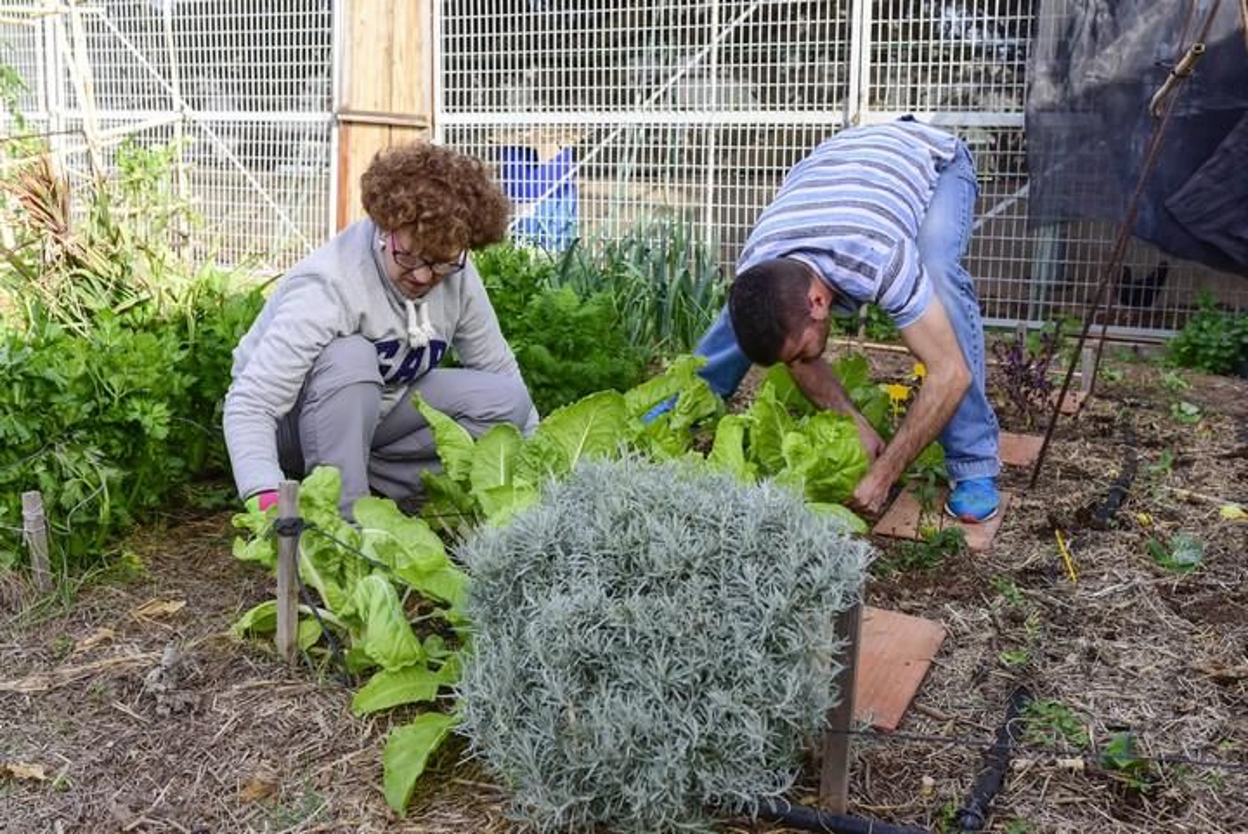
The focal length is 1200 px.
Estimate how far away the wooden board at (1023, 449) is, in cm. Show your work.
Edges: (999, 444), (1042, 444)
Physical span ≈ 15.6 cm
Span in pixels = 1042 - 999 = 43 px
Distance = focal length · physical span / span in pixels = 1200 · 15.6 / 43 = 435.3 cm
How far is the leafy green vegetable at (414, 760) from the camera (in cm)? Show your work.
Edges: (448, 715), (392, 810)
Physical span ≈ 20.1 cm
Span in pixels = √((448 - 392)² + (810 - 715)²) = 110 px
Distance = focal length · physical span / span in pixels = 1200 · 20.1 / 110 = 219.3 cm
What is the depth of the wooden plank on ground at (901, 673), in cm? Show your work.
Edges: (906, 614), (883, 729)
Physical span ≈ 25.9 cm
Span in pixels = √((906 - 883)² + (729 - 614)²) = 117 px
Distance = focal length · physical span / span in pixels = 1200 · 25.9 / 117 = 265.6 cm
